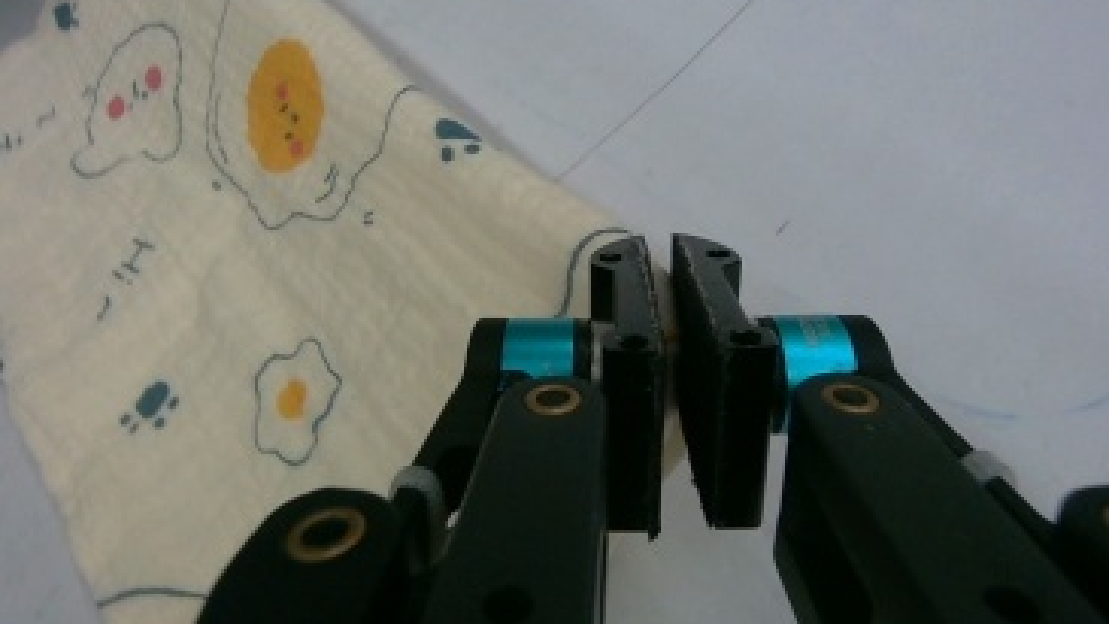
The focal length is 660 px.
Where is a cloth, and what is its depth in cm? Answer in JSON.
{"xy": [243, 231], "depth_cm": 20.6}
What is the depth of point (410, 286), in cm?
17.5
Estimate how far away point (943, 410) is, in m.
0.13
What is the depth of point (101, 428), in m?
0.18
